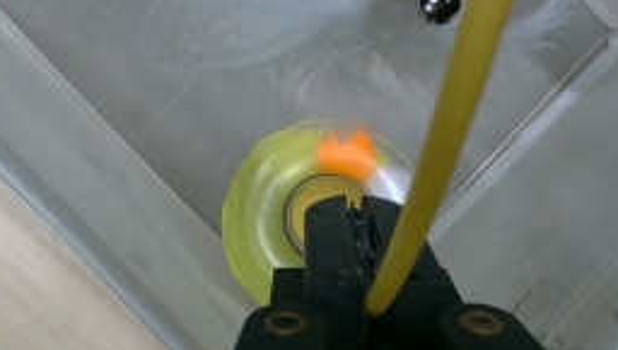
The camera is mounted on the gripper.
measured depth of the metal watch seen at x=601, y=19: no metal watch visible
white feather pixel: x=281, y=10
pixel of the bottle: bottle not found
